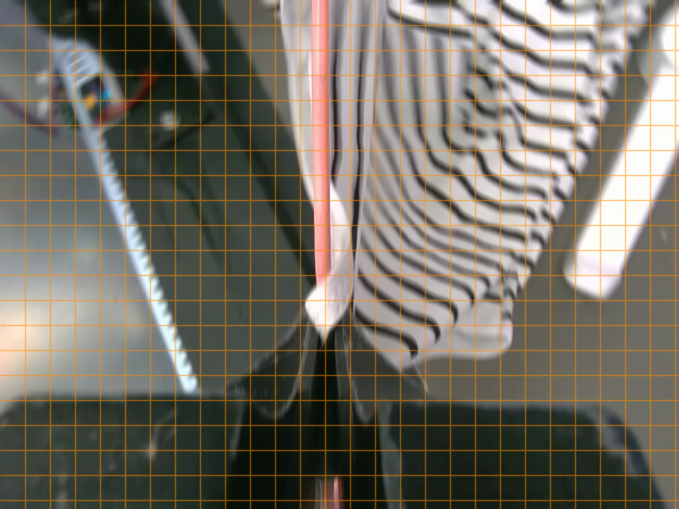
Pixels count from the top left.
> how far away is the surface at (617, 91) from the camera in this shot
The camera is 300 mm from the surface at (617, 91).
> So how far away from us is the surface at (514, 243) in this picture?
It's about 280 mm away.
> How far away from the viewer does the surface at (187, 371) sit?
324 mm or so.
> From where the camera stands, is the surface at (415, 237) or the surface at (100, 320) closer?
Closer: the surface at (415, 237)
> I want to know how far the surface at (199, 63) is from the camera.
368 mm, roughly.
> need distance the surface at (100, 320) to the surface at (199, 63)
I get 240 mm.
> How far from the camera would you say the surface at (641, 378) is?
Its depth is about 271 mm.
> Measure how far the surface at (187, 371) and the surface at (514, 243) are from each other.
260 mm or so.
